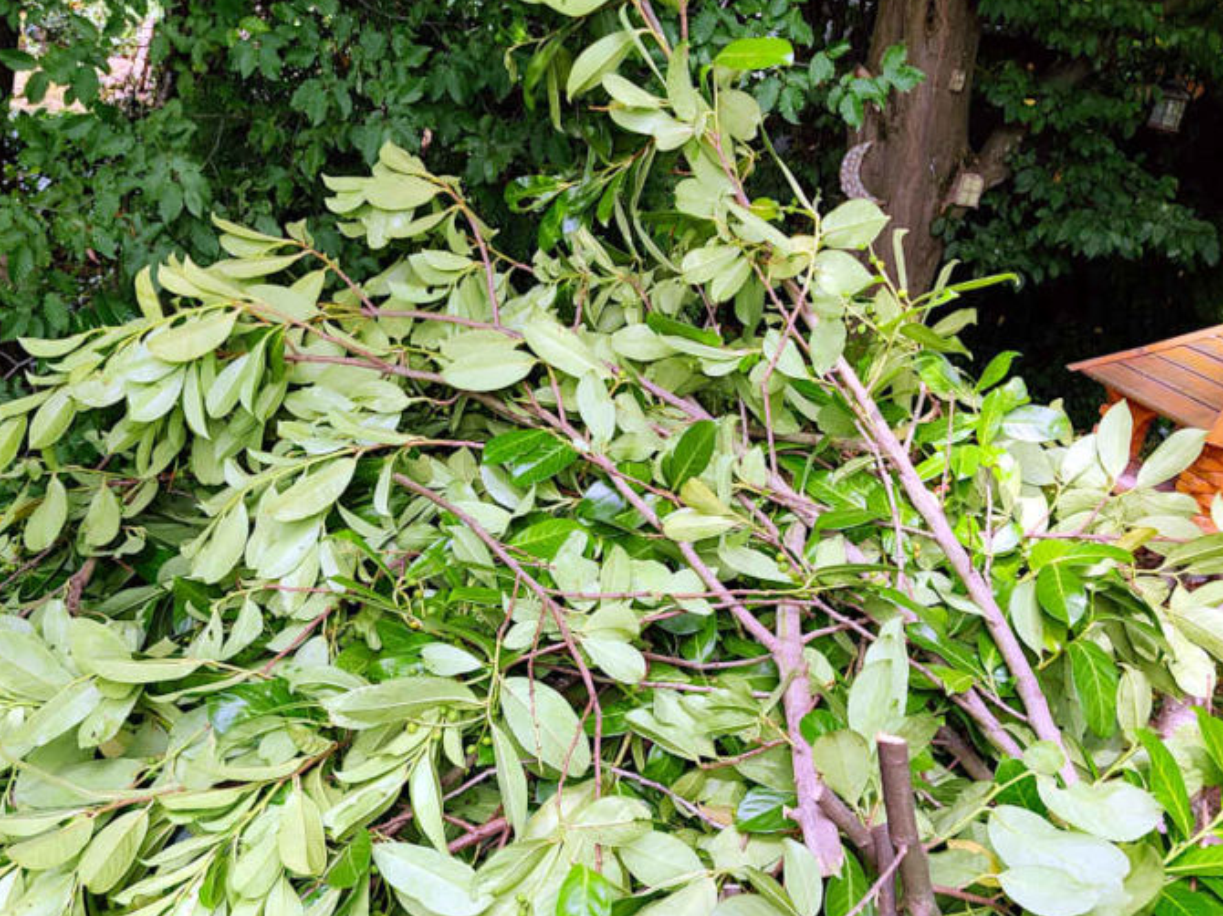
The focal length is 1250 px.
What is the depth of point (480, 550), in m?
1.45
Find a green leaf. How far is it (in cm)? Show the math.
Position in the image: (397, 701)
Endpoints: (325, 710), (473, 692)
Span in the image = √((473 − 325)² + (710 − 692)²) = 149 px
Physical span ≈ 14.2 cm
Depth = focal length × physical span / span in the image = 1250 × 14.2 / 149 = 119.1 cm
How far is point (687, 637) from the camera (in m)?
1.45
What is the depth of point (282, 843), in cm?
119.0
